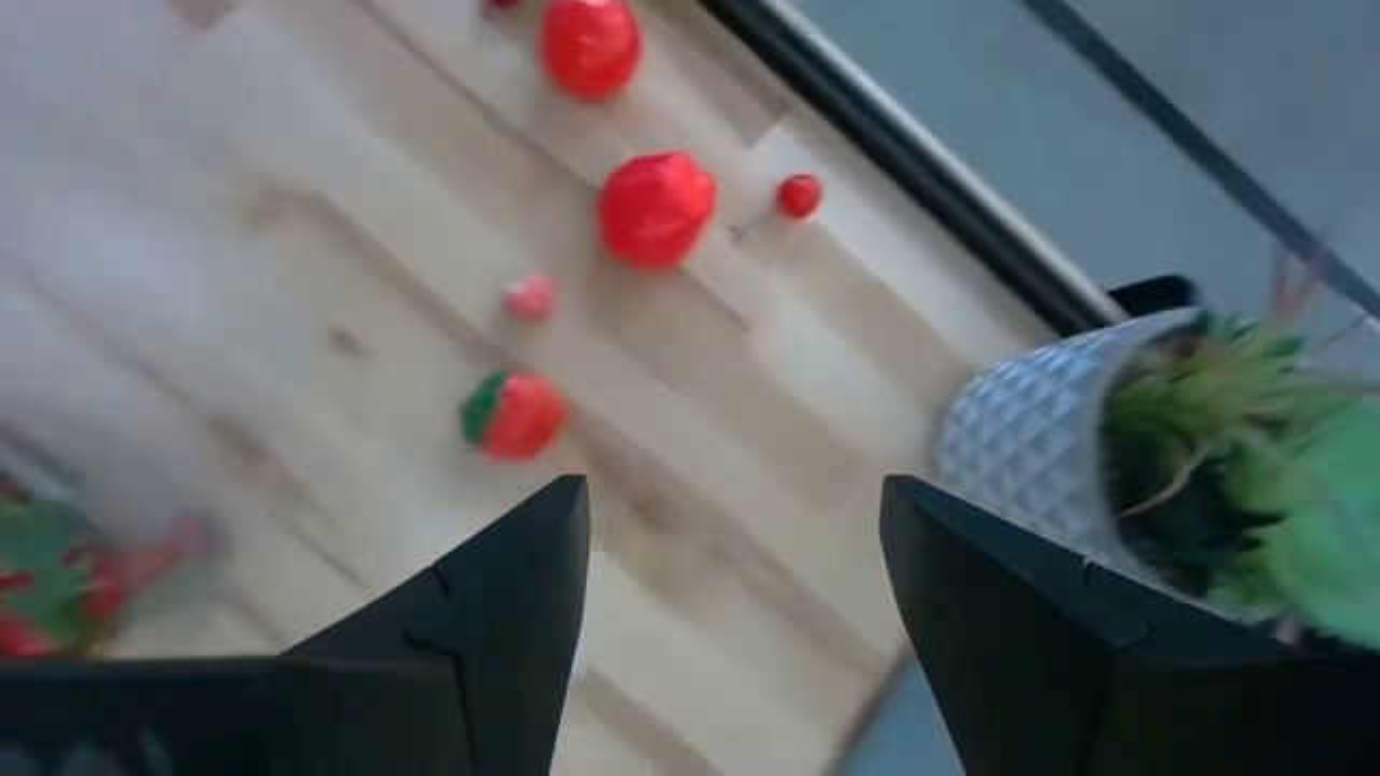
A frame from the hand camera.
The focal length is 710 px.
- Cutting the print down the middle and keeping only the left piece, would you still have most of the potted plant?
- no
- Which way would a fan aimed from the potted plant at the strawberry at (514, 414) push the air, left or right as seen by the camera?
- left
